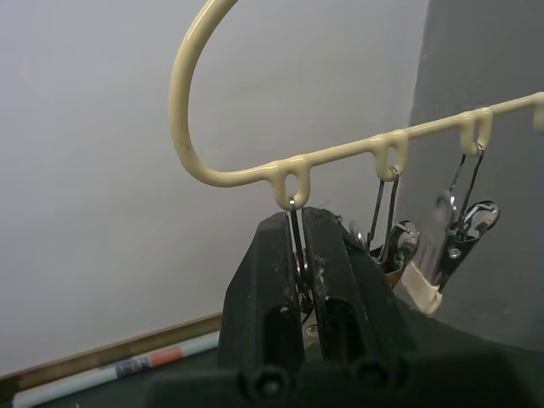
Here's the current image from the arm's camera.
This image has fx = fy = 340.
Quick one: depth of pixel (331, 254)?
7.6 cm.
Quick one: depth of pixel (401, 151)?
15.8 cm.
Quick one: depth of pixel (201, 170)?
11.0 cm.
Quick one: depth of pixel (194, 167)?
10.9 cm.
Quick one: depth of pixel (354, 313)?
6.4 cm.
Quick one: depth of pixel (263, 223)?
9.1 cm.
